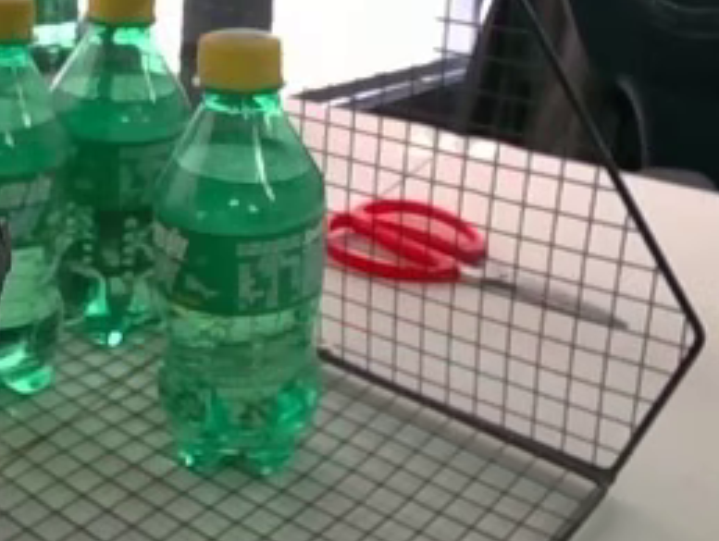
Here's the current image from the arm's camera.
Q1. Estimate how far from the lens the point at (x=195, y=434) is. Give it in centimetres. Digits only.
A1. 39.3

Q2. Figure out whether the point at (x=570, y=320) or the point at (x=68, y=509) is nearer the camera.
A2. point at (x=68, y=509)

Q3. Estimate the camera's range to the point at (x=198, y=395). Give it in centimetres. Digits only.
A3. 38.5

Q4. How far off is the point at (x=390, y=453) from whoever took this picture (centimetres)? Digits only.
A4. 43.3

